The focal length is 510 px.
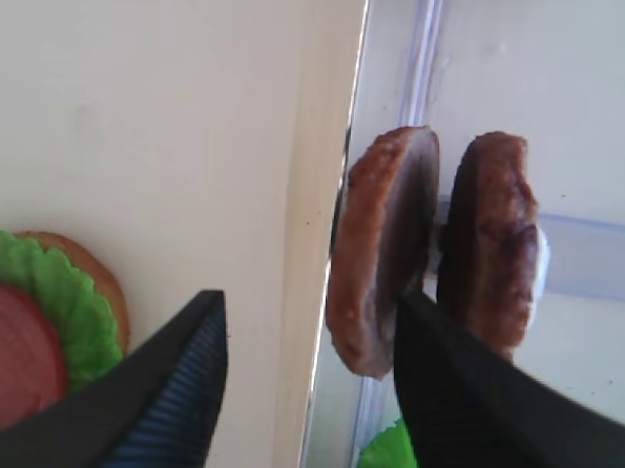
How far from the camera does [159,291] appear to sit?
0.826 ft

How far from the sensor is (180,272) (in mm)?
249

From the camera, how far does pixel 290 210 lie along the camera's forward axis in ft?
0.776

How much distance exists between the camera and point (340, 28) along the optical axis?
0.221 metres

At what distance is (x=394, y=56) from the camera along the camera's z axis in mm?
220

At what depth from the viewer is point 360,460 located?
24.3 cm

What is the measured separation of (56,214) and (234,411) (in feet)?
0.429

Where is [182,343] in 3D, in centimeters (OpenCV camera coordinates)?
(-2.3, 1.9, 9.1)

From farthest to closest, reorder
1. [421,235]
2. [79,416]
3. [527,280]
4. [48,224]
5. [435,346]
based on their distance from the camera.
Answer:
[48,224], [421,235], [527,280], [435,346], [79,416]

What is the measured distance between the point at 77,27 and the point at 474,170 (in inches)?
7.50

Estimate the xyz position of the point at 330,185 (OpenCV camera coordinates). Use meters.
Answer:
(0.008, -0.022, 0.233)

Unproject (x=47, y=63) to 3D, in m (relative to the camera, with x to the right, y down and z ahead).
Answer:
(-0.124, -0.080, 0.240)

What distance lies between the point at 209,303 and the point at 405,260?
9.2 centimetres

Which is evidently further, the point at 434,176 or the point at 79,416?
the point at 434,176

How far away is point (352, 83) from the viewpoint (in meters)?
0.224

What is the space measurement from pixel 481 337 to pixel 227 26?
0.169 metres

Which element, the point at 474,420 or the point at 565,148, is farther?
the point at 565,148

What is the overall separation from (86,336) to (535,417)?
217 millimetres

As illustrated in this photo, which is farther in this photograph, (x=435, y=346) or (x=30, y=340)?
(x=30, y=340)

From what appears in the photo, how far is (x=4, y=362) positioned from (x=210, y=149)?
135 millimetres

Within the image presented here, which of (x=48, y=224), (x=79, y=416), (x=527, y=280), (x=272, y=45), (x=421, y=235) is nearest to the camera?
(x=79, y=416)

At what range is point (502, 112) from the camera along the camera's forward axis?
0.714 ft

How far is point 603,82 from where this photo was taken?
0.690 ft
